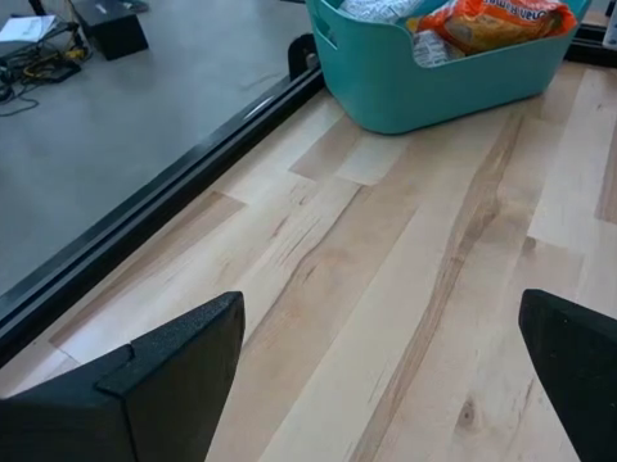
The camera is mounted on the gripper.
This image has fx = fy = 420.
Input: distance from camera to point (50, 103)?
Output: 246.6 cm
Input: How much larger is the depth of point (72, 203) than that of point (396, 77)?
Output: 146.9 cm
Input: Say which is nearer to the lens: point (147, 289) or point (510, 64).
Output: Point (147, 289)
